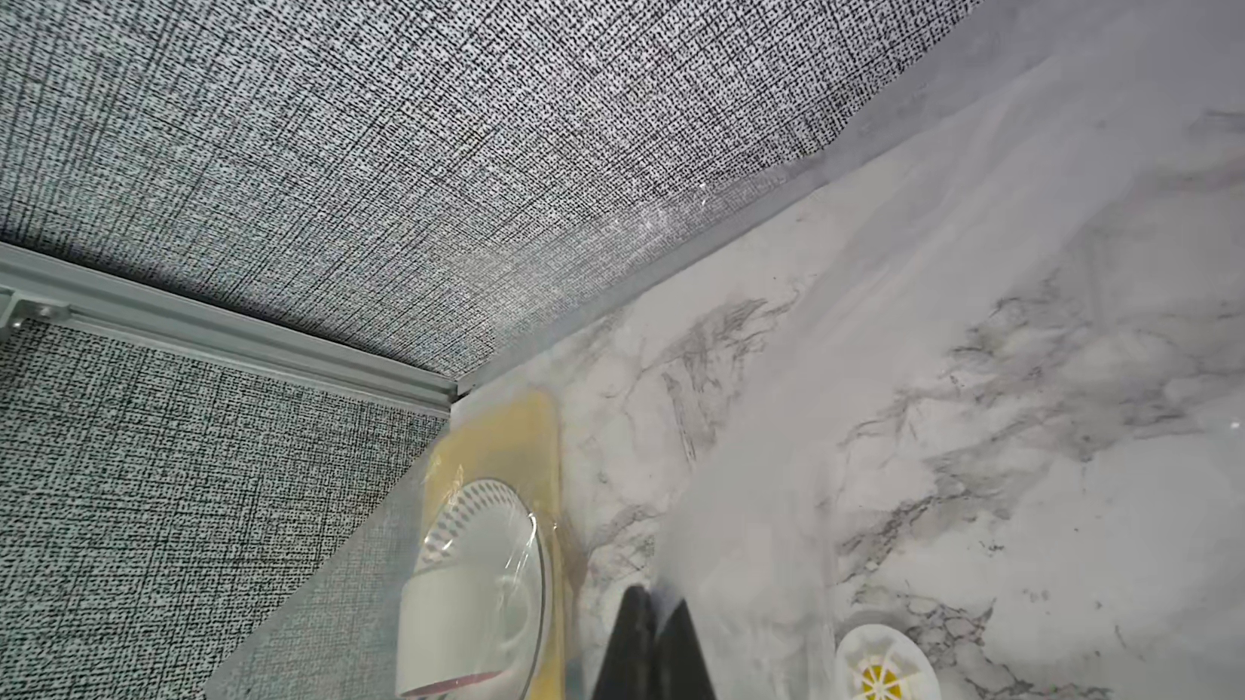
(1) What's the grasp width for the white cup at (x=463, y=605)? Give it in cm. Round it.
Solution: 10
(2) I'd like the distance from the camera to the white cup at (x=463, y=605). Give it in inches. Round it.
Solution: 16
